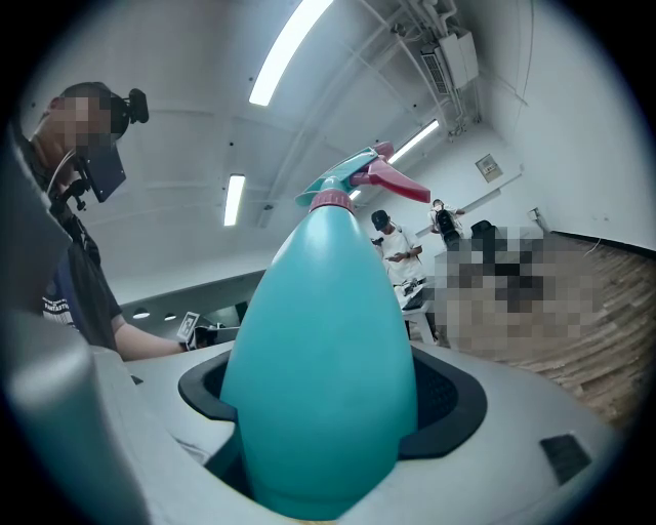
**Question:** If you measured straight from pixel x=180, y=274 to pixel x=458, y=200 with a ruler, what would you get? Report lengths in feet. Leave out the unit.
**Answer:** 28.4

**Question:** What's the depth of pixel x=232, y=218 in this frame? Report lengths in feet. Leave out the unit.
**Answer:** 10.6

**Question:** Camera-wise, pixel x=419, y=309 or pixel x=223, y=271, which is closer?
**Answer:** pixel x=419, y=309

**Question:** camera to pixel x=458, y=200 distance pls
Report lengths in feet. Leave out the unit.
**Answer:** 12.6

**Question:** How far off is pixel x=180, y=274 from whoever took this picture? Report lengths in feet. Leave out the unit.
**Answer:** 11.5

